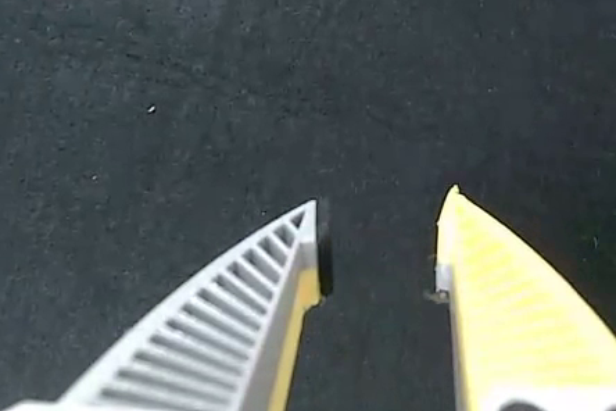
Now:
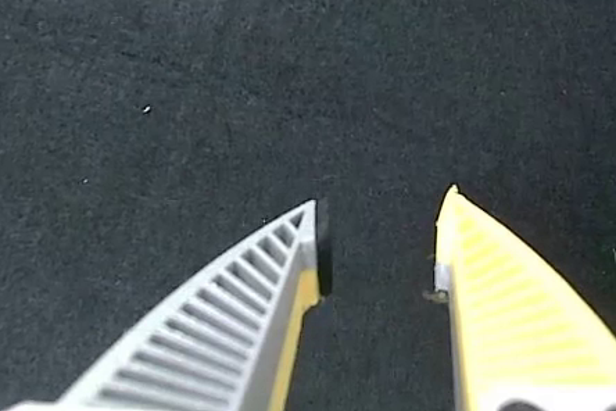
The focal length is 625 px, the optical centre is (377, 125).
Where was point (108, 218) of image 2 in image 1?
[117, 212]
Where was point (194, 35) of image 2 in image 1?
[196, 37]
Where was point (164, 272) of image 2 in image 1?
[170, 262]
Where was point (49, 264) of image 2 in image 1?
[61, 256]
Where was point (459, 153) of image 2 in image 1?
[449, 147]
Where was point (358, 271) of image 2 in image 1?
[353, 260]
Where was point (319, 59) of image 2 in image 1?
[315, 59]
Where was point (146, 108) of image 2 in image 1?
[151, 108]
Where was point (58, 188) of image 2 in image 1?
[69, 183]
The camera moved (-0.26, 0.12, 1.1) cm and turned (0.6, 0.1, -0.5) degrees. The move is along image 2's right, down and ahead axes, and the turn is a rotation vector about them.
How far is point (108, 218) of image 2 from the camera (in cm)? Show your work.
Same point in image 1: (117, 212)
Lens distortion: small
Corrected for the turn = (117, 212) rotated by (-0.6, -0.1, 0.5) degrees = (115, 216)
Parallax in x = 115 - 108 = 7 px, too small to triangulate
Estimated depth ≈ 19.6 cm
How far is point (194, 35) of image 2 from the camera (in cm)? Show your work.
Same point in image 1: (196, 37)
Lens distortion: small
Corrected for the turn = (196, 37) rotated by (-0.6, -0.1, 0.5) degrees = (196, 42)
Parallax in y = 42 - 35 = 7 px, too small to triangulate
Estimated depth ≈ 21.2 cm
